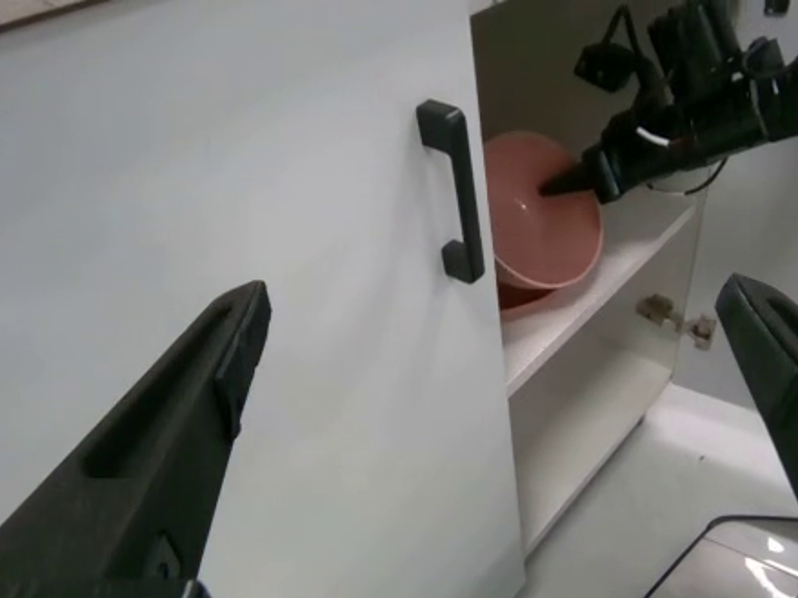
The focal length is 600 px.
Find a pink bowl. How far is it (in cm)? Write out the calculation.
Location: (544, 228)
Edge pixels: (536, 134), (553, 288)
Span in the image = √((553 − 536)² + (288 − 134)²) = 155 px
True span ≈ 14.6 cm
Distance = focal length × true span ÷ span in the image = 600 × 14.6 ÷ 155 = 56.5 cm
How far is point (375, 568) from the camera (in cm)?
40.6
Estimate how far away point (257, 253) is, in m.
0.239
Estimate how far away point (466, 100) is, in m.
0.310
